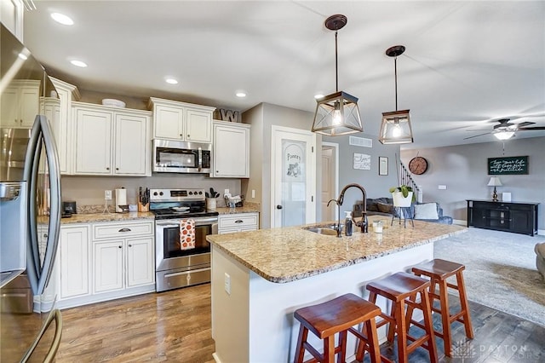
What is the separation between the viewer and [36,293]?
1.01m

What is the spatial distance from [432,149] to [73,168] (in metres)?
9.66

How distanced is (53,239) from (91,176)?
2.53 metres

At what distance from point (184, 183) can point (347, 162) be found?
3648 mm

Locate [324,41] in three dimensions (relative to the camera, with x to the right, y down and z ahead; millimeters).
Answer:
(443, -1184, 2107)

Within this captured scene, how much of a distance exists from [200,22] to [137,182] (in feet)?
7.97

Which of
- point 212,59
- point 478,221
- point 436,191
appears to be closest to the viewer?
point 212,59

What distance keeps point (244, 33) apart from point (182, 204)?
2.54 m

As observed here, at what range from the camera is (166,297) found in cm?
290

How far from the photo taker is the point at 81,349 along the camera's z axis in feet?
6.56

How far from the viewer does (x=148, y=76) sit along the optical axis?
2.81m

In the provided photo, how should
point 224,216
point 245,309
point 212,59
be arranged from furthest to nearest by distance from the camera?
point 224,216 > point 212,59 > point 245,309

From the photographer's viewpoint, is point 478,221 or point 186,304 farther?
point 478,221

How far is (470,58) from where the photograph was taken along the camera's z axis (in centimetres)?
238

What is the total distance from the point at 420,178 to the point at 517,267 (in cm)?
541

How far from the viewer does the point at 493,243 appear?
543 centimetres

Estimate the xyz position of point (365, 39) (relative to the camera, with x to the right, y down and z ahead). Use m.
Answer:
(0.78, -1.18, 2.08)

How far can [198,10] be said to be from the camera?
176 cm

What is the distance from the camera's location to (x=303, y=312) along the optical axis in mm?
1392

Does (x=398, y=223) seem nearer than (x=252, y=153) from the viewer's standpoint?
Yes

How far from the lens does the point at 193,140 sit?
11.6 feet

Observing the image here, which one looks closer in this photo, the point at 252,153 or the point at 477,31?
the point at 477,31

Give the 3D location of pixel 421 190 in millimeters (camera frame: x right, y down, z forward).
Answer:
(4898, 295, 8219)
